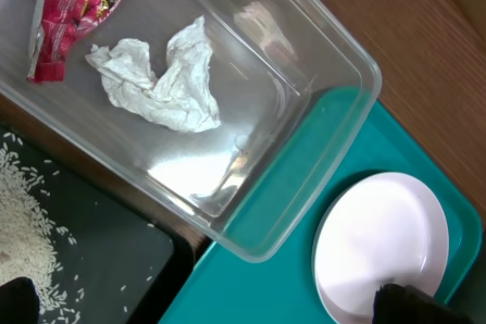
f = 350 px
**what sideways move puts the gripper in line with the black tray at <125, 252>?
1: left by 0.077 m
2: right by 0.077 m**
1: left by 0.077 m

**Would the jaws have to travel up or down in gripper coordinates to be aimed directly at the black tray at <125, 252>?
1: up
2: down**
2: down

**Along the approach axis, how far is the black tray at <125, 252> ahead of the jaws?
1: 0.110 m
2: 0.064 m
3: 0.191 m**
3: 0.191 m

